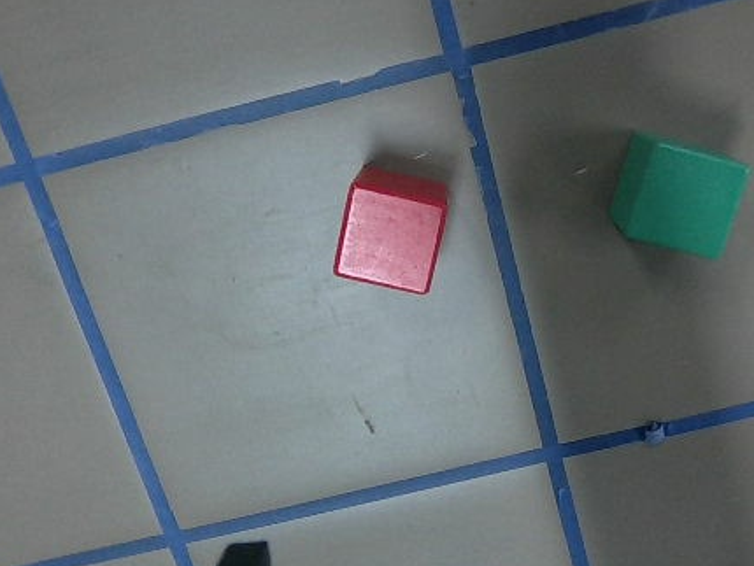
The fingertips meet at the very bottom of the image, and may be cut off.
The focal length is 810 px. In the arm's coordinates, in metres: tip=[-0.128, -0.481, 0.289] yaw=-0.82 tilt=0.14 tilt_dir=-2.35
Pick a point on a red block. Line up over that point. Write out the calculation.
Red block: at (393, 226)
Spot straight below the gripper: (471, 234)
Gap right in the picture ≈ -0.039 m
Gap up in the picture ≈ 0.016 m
Picture right, in the arm's axes = (cos(yaw), sin(yaw)) = (cos(-0.82), sin(-0.82)) = (0.682, -0.731)
Picture up, in the arm's axes = (-sin(yaw), cos(yaw)) = (0.731, 0.682)
Move = gap right × picture right + gap up × picture up = -0.039 × (0.682, -0.731) + 0.016 × (0.731, 0.682) = (-0.015, 0.039) m
New position = tip + move = (-0.128, -0.481) + (-0.015, 0.039) = (-0.143, -0.442) m
Length of the move = √((-0.015)² + 0.039²) = 0.042 m
Lined up before moving (within 0.02 m)? 0.042 ≥ 0.02, so no
